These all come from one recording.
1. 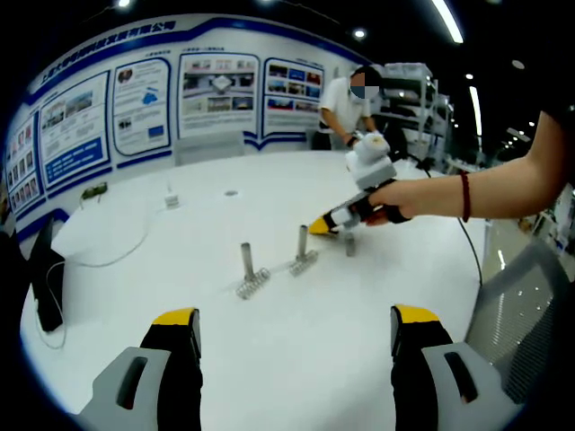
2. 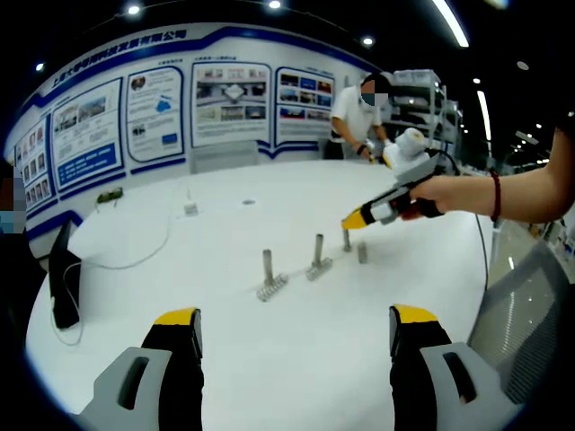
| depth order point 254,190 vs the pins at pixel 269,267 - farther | point 254,190 |
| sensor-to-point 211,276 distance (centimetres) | 27.7 |
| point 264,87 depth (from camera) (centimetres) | 188.4 |
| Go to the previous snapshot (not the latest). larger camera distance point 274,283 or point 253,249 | point 253,249 |
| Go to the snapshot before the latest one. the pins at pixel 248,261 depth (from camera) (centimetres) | 22.9 |
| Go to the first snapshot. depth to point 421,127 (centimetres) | 157.6 |
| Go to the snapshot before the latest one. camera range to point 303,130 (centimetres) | 250.1 |
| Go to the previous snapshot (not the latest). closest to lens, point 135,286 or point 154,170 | point 135,286 |
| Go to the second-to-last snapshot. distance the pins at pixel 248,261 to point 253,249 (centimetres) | 8.1 |
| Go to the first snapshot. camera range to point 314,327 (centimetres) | 18.7 |
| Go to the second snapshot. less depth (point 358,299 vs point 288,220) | point 358,299 |
